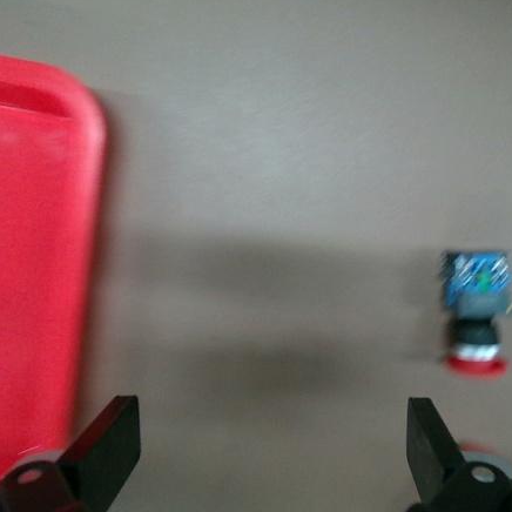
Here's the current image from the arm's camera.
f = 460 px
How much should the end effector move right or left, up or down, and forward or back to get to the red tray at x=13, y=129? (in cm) left by 16.8 cm, up by 11.7 cm, forward by 12.3 cm
